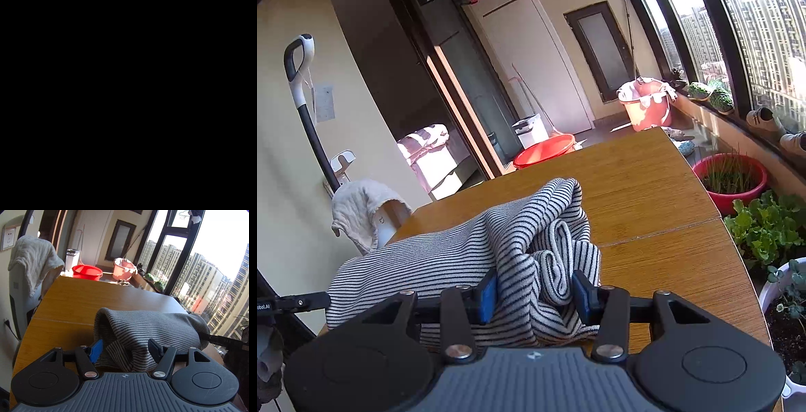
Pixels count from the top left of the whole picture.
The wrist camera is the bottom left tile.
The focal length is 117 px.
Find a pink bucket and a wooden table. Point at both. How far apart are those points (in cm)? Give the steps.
Pink bucket: pixel (123, 269), depth ≈ 191.1 cm
Wooden table: pixel (81, 303), depth ≈ 30.9 cm
Offset in the image plane ≈ 71.3 cm
Depth offset = 191.1 - 30.9 = 160.2 cm
Distance = √(offset in the image plane² + depth offset²) = √(71.3² + 160.2²) = 175.4 cm
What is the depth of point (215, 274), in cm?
89.0
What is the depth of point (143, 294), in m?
0.496
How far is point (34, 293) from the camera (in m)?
0.288
